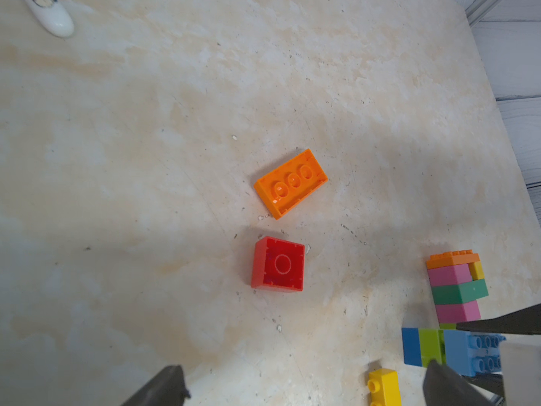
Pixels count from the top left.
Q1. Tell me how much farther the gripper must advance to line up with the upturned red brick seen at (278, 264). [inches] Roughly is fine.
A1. 3 inches

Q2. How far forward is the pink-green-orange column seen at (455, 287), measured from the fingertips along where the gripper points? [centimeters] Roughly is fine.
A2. 15 centimeters

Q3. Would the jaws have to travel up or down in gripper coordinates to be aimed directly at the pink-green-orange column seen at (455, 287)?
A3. down

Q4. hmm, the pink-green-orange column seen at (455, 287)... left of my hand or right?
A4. right

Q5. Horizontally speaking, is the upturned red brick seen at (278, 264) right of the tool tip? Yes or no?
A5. no

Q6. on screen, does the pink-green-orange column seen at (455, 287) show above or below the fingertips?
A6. above

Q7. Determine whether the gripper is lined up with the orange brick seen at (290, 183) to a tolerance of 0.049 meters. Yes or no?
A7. yes

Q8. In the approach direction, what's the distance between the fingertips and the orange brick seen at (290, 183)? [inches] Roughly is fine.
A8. 5 inches

